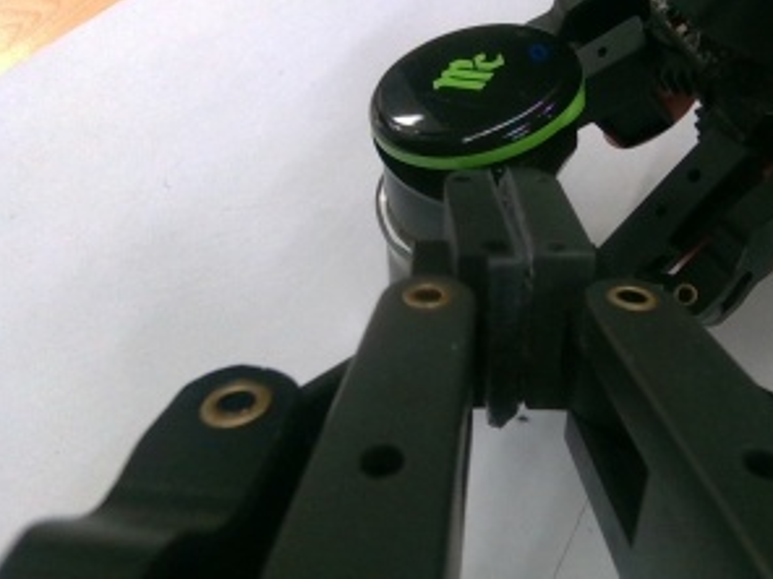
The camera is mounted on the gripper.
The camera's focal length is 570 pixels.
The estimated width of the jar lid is 4.1 centimeters.
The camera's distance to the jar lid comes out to 11.0 centimeters.
